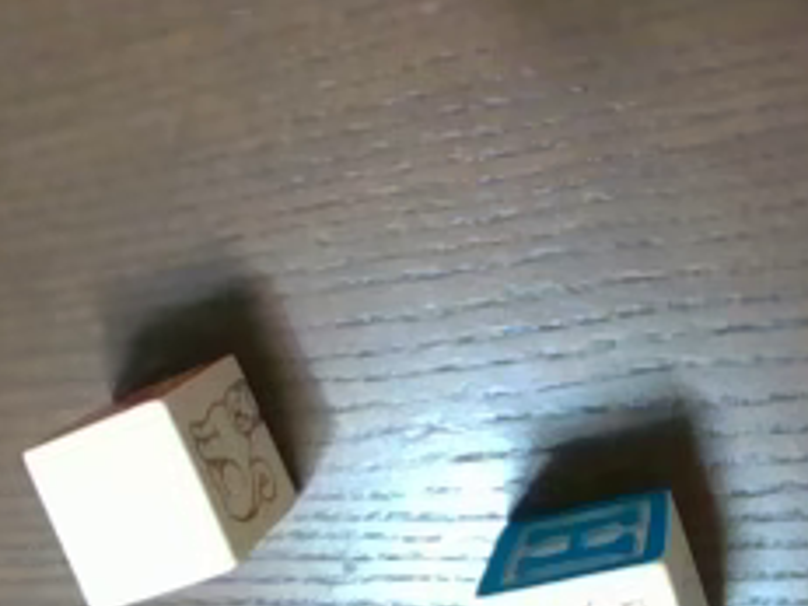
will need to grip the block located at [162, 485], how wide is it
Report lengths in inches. 1.6 in
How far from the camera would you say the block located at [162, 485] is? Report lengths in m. 0.184 m
